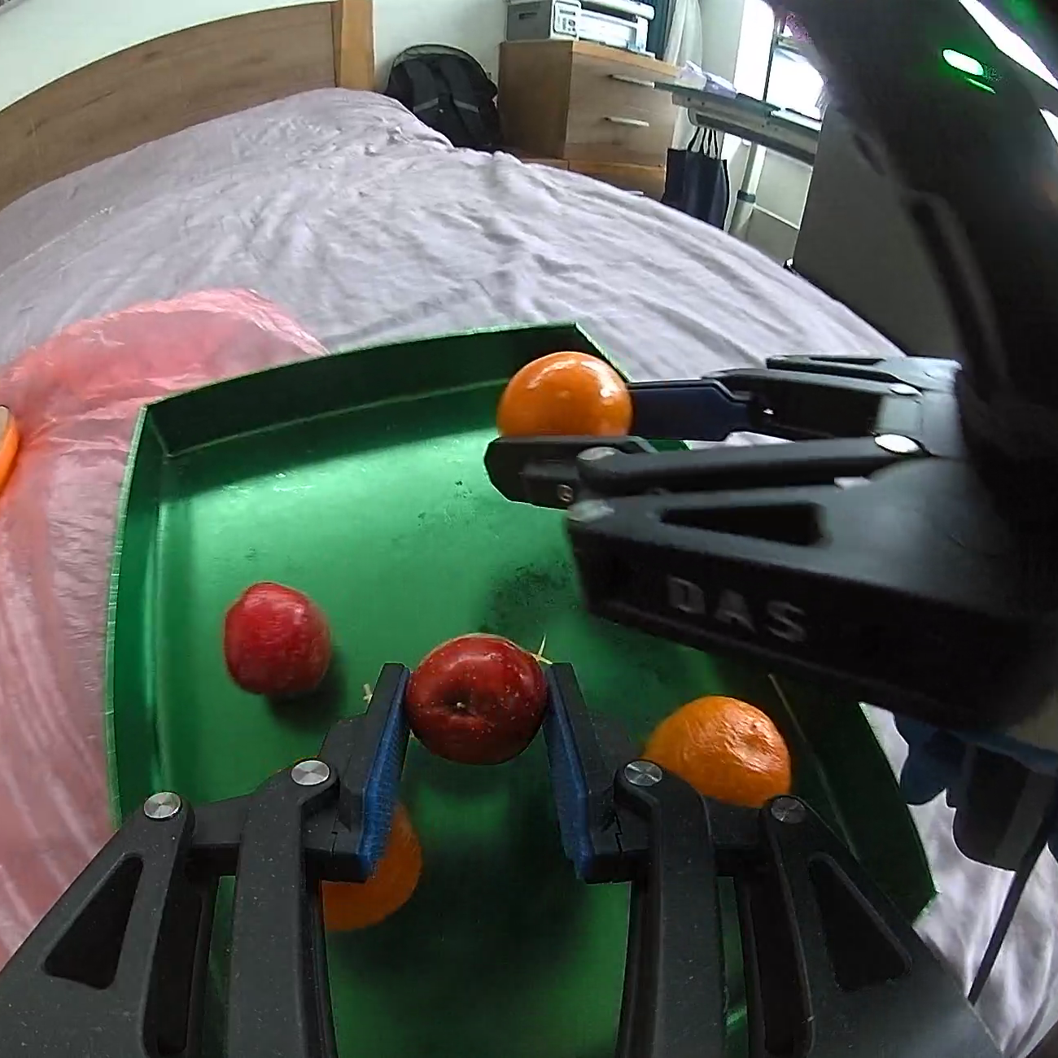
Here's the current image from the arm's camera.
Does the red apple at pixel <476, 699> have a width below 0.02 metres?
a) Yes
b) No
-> b
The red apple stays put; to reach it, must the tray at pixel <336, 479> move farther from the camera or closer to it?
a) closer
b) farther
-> a
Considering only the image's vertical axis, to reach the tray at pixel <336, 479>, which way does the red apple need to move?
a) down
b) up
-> b
